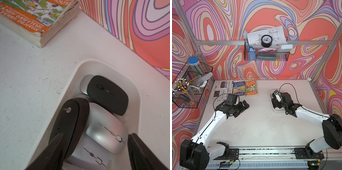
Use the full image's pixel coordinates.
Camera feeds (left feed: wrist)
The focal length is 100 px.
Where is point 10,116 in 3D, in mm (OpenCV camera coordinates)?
(-133, 54, 196)

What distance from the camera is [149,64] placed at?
1.299 ft

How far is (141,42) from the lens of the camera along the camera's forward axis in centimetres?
36.4

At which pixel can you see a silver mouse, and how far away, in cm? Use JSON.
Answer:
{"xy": [105, 132], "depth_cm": 18.0}

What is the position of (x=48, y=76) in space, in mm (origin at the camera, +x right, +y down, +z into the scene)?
(-85, -19, 243)

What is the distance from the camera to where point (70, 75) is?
0.257 metres

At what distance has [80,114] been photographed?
156 mm

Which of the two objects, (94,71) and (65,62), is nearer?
(94,71)

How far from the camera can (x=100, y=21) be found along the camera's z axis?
401 mm

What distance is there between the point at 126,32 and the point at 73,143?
0.409 metres

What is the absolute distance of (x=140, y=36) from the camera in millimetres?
351

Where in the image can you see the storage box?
[107,63]

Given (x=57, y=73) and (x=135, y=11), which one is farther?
(x=135, y=11)

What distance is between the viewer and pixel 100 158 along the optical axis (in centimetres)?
17.9

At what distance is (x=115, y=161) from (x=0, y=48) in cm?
34.9

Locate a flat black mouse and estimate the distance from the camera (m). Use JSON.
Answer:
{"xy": [107, 94], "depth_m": 0.204}

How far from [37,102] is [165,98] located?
0.409 metres

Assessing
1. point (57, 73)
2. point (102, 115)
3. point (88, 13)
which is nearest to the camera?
point (102, 115)

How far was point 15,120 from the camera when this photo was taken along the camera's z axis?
0.641 feet

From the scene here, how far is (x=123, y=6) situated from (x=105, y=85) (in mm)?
300
